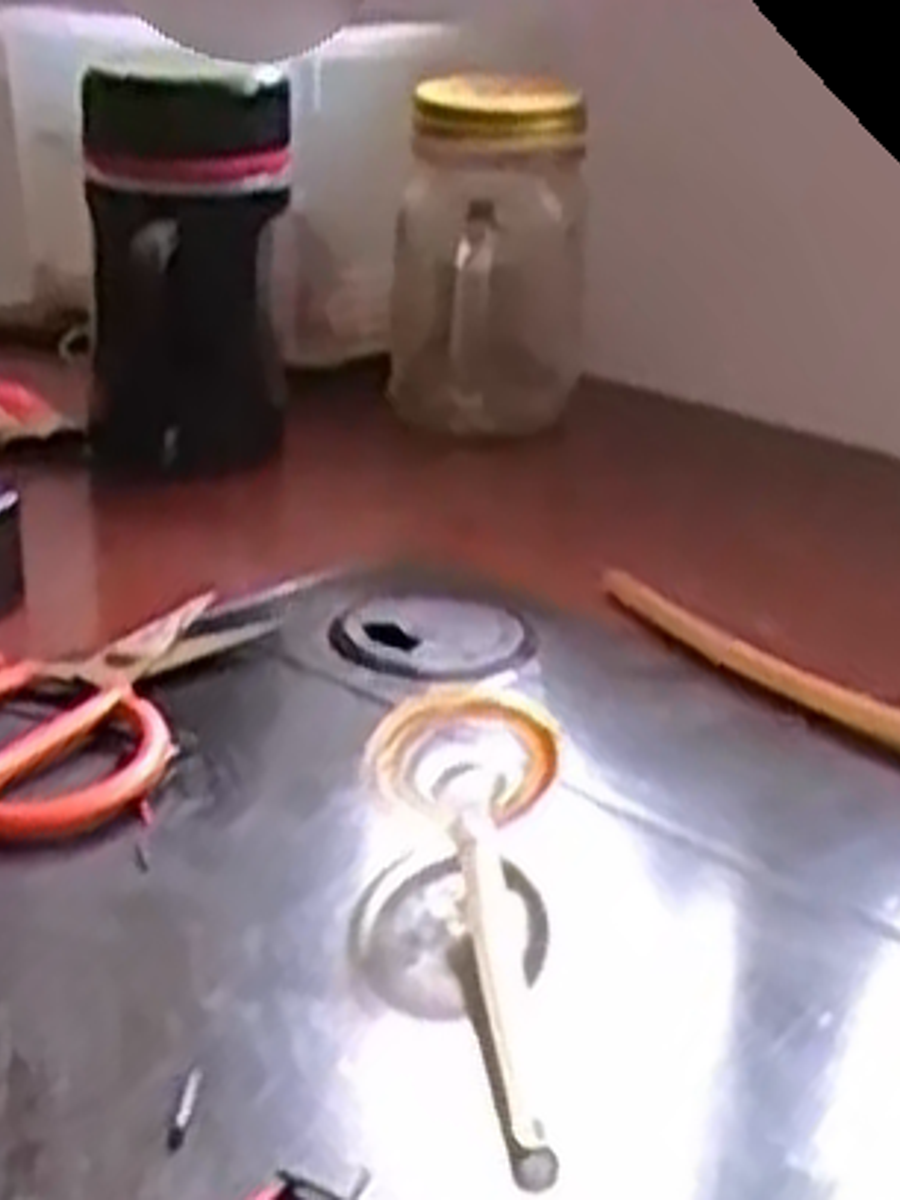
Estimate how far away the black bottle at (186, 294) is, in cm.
78.6
